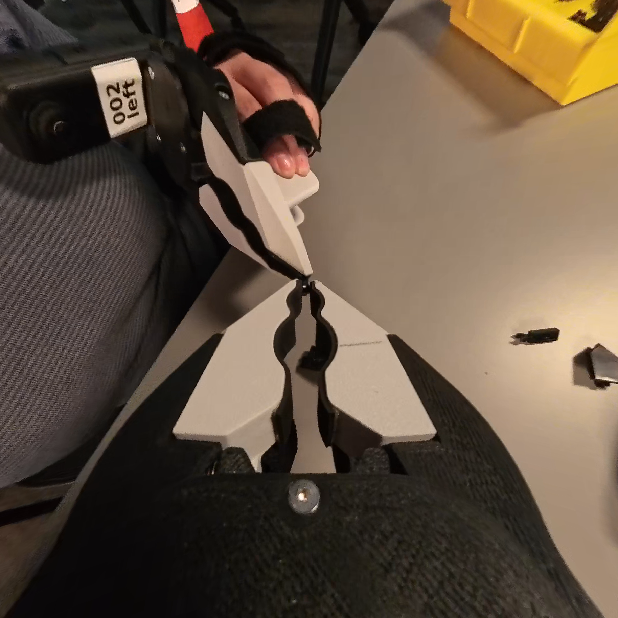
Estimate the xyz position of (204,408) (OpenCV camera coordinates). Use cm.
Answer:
(-2.7, 2.6, 7.1)

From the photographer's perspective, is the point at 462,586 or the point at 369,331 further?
the point at 369,331

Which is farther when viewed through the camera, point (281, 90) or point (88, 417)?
point (88, 417)

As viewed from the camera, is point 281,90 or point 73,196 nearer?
point 281,90

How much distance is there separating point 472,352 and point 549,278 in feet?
0.25

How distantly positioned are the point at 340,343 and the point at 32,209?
0.23 meters

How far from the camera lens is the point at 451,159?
0.24 meters

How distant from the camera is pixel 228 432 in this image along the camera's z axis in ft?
0.21

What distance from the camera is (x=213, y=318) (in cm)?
22.5

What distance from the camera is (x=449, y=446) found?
0.06m

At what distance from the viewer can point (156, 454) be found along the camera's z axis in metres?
0.06

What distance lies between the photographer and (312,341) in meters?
0.20

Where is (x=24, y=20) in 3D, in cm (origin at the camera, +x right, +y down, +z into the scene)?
(-20.5, -20.7, 19.2)

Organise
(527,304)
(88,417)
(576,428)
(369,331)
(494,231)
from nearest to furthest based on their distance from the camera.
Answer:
(369,331) < (576,428) < (527,304) < (494,231) < (88,417)

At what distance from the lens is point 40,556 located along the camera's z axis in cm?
17.8

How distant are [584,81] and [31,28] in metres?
0.43

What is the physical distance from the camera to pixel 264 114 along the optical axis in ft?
0.50

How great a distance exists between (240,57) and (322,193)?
112 millimetres

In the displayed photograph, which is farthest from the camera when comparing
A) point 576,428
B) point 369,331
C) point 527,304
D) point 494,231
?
point 494,231

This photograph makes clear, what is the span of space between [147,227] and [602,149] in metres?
0.38

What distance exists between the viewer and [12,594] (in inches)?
6.79

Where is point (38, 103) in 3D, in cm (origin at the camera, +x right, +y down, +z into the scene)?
(-13.3, -10.1, 13.2)

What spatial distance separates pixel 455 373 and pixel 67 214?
289 millimetres
